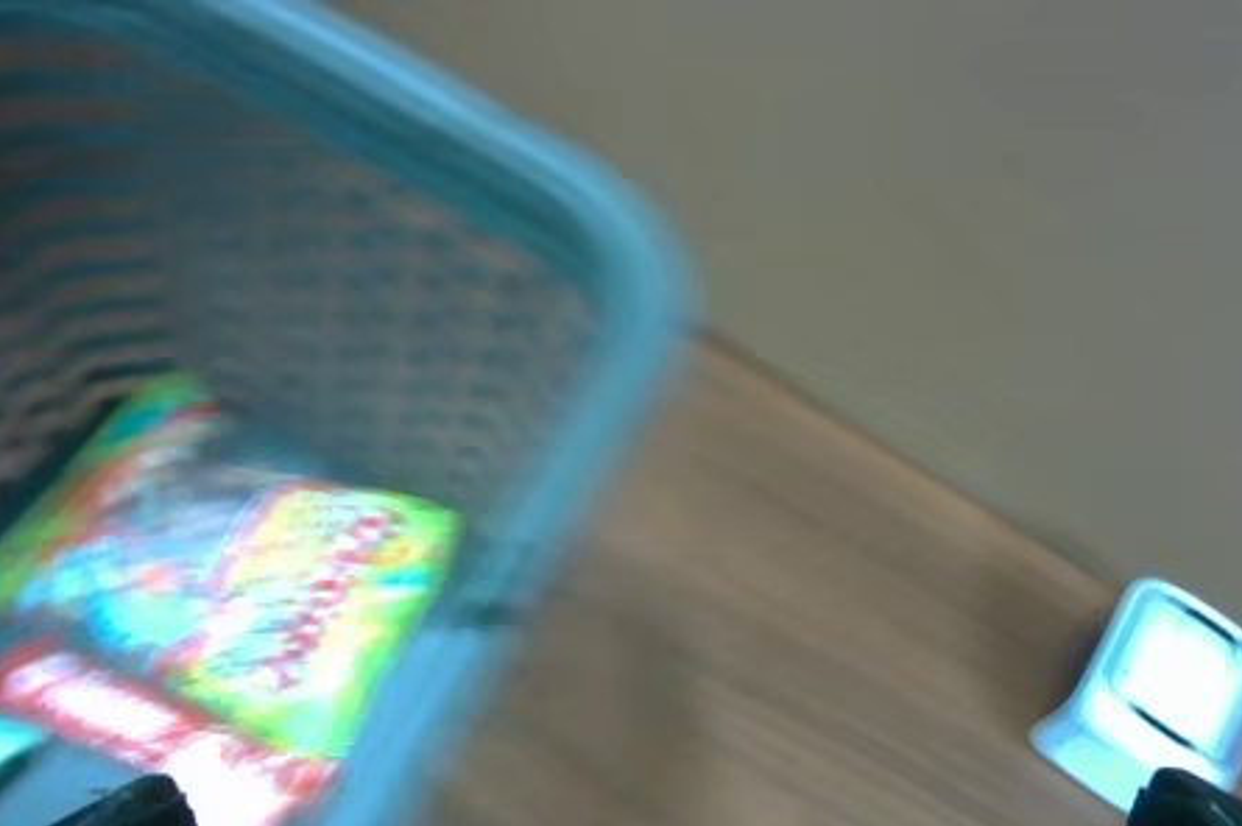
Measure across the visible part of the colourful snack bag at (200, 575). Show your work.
Real size ~ 12.5 cm
Edges: (149, 676), (265, 451)
Apparent size = sqrt((265 - 149)**2 + (676 - 451)**2) = 253 px
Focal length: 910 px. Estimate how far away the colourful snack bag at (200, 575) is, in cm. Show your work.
Distance = focal length * real size / apparent size = 910 * 12.5 / 253 = 45.0 cm
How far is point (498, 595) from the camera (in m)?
0.24
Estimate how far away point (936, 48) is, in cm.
48.2
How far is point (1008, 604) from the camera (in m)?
0.66
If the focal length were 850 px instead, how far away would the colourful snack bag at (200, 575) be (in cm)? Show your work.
Distance = focal length * real size / apparent size = 850 * 12.5 / 253 = 42.0 cm
